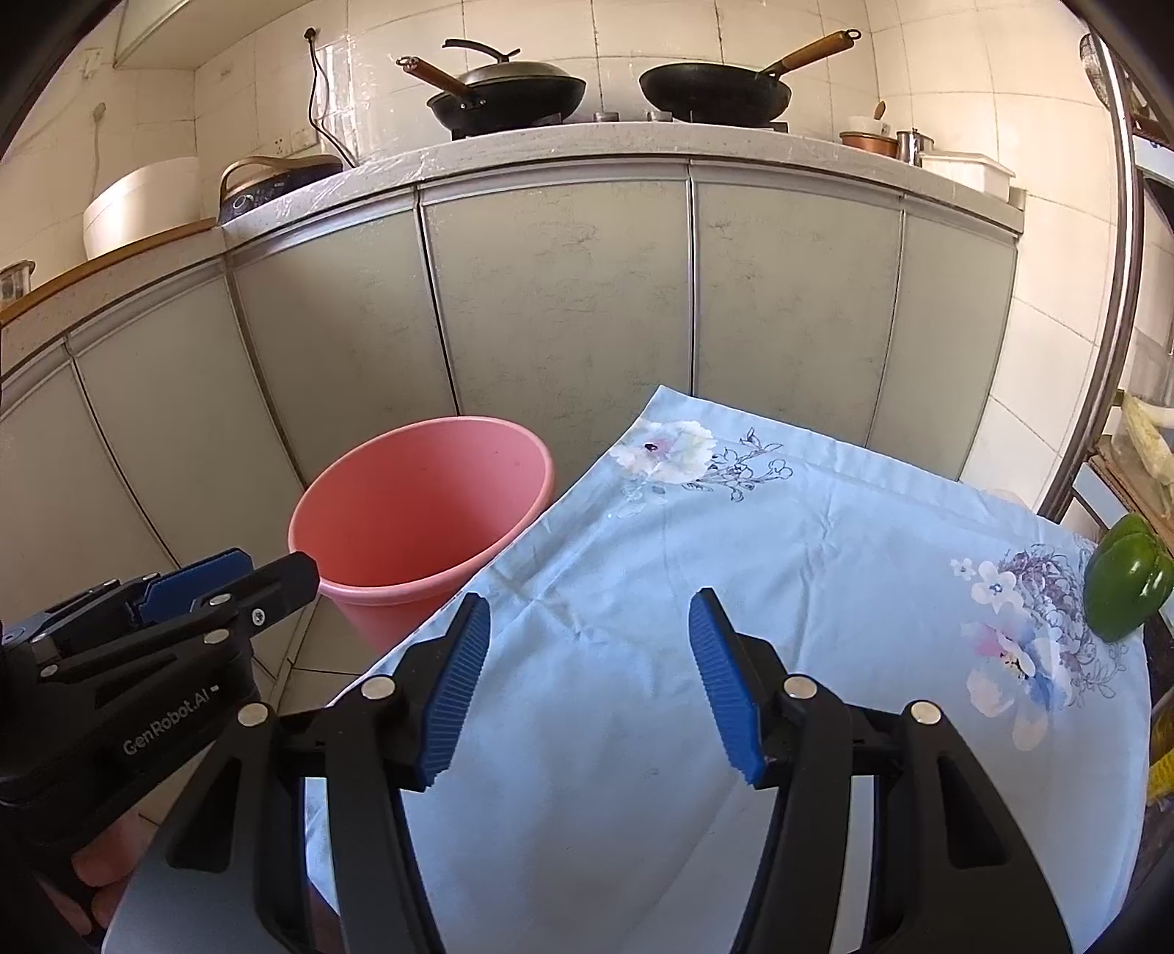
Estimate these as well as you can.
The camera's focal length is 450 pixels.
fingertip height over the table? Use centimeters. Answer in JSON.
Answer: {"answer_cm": 9.8}
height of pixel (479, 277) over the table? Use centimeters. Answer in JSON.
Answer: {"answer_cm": 7.8}
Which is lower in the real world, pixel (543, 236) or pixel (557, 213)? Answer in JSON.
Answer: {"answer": "pixel (543, 236)"}
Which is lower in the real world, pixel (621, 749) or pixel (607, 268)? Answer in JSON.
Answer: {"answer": "pixel (621, 749)"}
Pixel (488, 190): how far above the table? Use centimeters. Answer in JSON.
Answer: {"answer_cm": 21.0}
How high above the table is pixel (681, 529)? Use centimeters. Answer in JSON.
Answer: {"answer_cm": 0.0}
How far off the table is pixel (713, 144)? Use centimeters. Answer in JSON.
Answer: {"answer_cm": 26.6}
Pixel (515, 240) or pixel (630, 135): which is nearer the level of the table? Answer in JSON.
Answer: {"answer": "pixel (515, 240)"}
